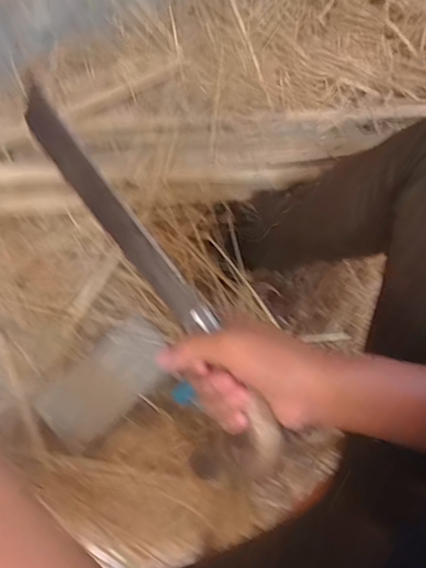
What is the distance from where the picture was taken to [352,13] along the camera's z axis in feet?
2.449

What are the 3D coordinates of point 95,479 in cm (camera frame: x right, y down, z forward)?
(-17.5, 29.2, 70.8)

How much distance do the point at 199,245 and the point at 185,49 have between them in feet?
1.211

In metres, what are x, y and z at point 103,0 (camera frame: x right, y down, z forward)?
(-0.187, -0.481, 0.777)

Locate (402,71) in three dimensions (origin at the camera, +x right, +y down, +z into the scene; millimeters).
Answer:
(312, -349, 745)

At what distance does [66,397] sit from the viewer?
0.723m

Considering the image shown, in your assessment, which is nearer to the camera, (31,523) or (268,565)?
(31,523)

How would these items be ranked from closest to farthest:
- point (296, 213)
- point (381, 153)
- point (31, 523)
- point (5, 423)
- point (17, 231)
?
point (31, 523)
point (381, 153)
point (296, 213)
point (5, 423)
point (17, 231)

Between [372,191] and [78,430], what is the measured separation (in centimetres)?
53.2

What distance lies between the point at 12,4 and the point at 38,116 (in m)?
0.535

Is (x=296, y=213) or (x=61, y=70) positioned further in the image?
(x=61, y=70)

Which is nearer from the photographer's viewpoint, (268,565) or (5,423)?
(268,565)

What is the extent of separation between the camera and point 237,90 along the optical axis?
80.7cm

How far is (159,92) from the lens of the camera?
2.730ft

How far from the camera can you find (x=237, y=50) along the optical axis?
79.0cm

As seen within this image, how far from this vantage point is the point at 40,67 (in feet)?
2.887

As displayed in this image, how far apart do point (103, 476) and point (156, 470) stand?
0.079 meters

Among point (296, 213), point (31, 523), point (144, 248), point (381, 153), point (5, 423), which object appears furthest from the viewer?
point (5, 423)

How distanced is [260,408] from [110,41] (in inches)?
29.61

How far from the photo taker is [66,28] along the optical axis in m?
0.825

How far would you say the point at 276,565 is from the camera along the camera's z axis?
15.96 inches

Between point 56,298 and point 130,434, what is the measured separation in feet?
0.845

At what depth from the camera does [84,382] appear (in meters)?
0.735
